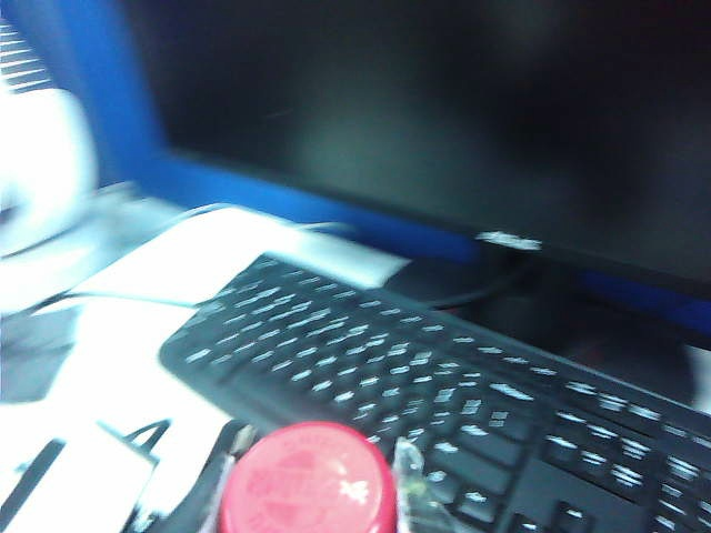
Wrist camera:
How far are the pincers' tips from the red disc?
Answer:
around 0.8 cm
